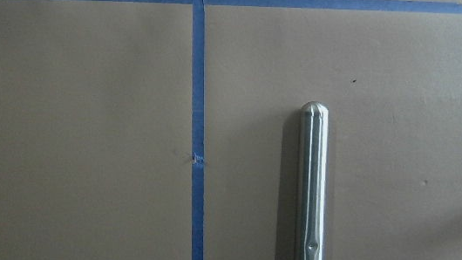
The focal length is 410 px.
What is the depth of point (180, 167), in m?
0.337
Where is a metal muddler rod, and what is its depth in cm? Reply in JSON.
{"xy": [313, 140], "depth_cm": 33.6}
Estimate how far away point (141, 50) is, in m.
0.328
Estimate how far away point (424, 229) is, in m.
0.370
